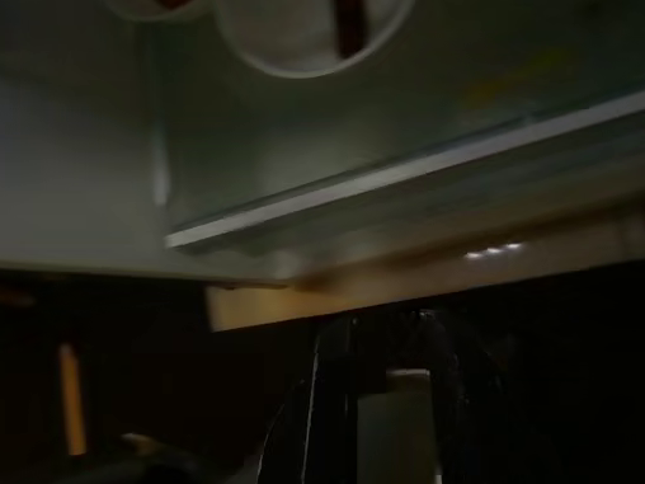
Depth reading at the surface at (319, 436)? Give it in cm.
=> 7 cm
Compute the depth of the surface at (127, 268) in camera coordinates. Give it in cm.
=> 41 cm
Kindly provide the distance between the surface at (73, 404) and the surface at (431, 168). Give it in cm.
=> 82 cm
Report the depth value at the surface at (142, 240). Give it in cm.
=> 43 cm
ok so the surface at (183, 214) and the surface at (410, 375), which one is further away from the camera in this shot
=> the surface at (183, 214)
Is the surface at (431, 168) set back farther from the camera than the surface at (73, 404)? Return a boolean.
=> false
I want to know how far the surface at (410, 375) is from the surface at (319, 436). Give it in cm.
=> 3 cm
